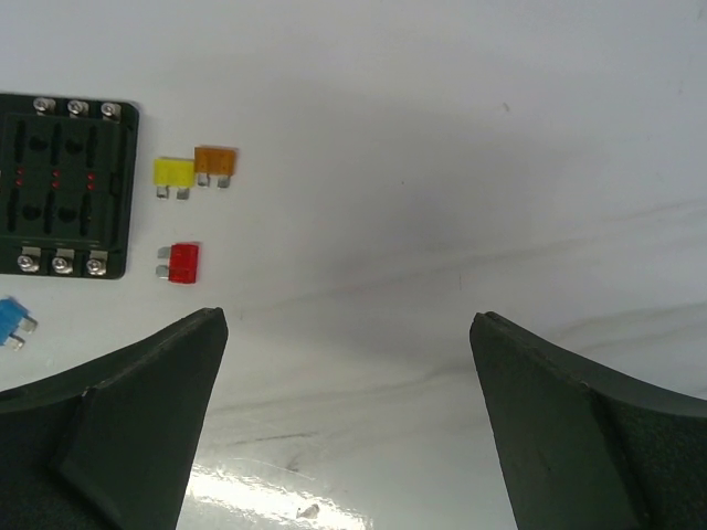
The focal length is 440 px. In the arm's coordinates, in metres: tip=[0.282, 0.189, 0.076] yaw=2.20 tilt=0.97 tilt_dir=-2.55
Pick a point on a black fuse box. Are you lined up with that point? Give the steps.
Black fuse box: at (67, 149)
Spot straight below the gripper: (338, 317)
Offset right in the picture ≈ -0.120 m
Offset up in the picture ≈ 0.074 m
Picture right, in the arm's axes = (cos(yaw), sin(yaw)) = (cos(2.20), sin(2.20)) = (-0.589, 0.808)
Picture up, in the arm's axes = (-sin(yaw), cos(yaw)) = (-0.808, -0.589)
Move = offset right * picture right + offset up * picture up = -0.120 * (-0.589, 0.808) + 0.074 * (-0.808, -0.589) = (0.011, -0.141) m
New position = tip + move = (0.282, 0.189) + (0.011, -0.141) = (0.293, 0.048) m
Distance to move = sqrt(0.011^2 + (-0.141)^2) = 0.141 m
Lined up (within 0.02 m)? 0.141 >= 0.02, so no
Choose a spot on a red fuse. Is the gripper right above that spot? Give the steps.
Red fuse: at (182, 254)
Spot straight below the gripper: (338, 317)
Offset right in the picture ≈ -0.075 m
Offset up in the picture ≈ 0.030 m
Picture right, in the arm's axes = (cos(yaw), sin(yaw)) = (cos(2.20), sin(2.20)) = (-0.589, 0.808)
Picture up, in the arm's axes = (-sin(yaw), cos(yaw)) = (-0.808, -0.589)
Move = offset right * picture right + offset up * picture up = -0.075 * (-0.589, 0.808) + 0.030 * (-0.808, -0.589) = (0.020, -0.078) m
New position = tip + move = (0.282, 0.189) + (0.020, -0.078) = (0.302, 0.111) m
Distance to move = sqrt(0.020^2 + (-0.078)^2) = 0.081 m
Lined up (within 0.02 m)? 0.081 >= 0.02, so no
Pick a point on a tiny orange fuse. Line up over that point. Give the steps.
Tiny orange fuse: at (212, 160)
Spot straight below the gripper: (338, 317)
Offset right in the picture ≈ -0.061 m
Offset up in the picture ≈ 0.076 m
Picture right, in the arm's axes = (cos(yaw), sin(yaw)) = (cos(2.20), sin(2.20)) = (-0.589, 0.808)
Picture up, in the arm's axes = (-sin(yaw), cos(yaw)) = (-0.808, -0.589)
Move = offset right * picture right + offset up * picture up = -0.061 * (-0.589, 0.808) + 0.076 * (-0.808, -0.589) = (-0.025, -0.094) m
New position = tip + move = (0.282, 0.189) + (-0.025, -0.094) = (0.257, 0.095) m
Distance to move = sqrt((-0.025)^2 + (-0.094)^2) = 0.097 m
Already lined up (within 0.02 m)? 0.097 >= 0.02, so no
